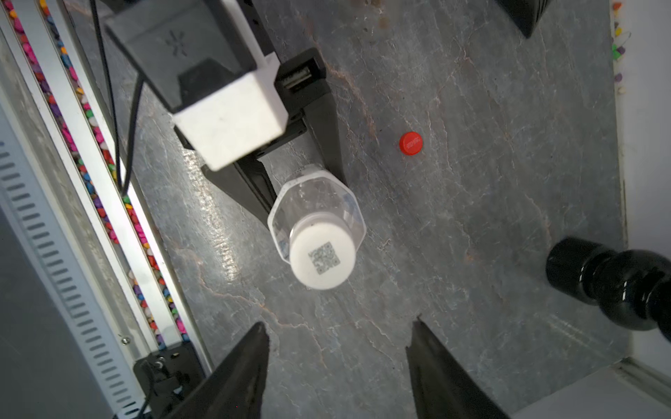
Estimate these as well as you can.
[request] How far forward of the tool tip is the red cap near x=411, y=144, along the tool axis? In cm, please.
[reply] Estimated 25.4 centimeters.
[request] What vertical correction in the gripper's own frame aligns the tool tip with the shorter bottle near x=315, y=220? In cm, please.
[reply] You'd move 3.5 centimeters up.
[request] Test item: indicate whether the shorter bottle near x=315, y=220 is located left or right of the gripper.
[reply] Hmm, left.
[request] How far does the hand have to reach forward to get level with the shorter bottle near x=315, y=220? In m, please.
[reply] 0.027 meters from the fingertips.
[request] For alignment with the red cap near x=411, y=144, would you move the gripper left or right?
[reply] Right, judging by the image.
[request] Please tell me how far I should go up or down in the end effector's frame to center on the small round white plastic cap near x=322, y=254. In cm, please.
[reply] Move 2.4 centimeters up.
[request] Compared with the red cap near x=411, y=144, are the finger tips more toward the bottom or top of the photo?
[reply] The finger tips are nearer the bottom of the photo than the red cap near x=411, y=144.
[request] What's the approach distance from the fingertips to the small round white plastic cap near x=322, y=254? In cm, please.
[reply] 2.0 centimeters or so.
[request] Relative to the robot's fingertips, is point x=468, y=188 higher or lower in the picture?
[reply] In the picture, point x=468, y=188 appears higher than the robot's fingertips.
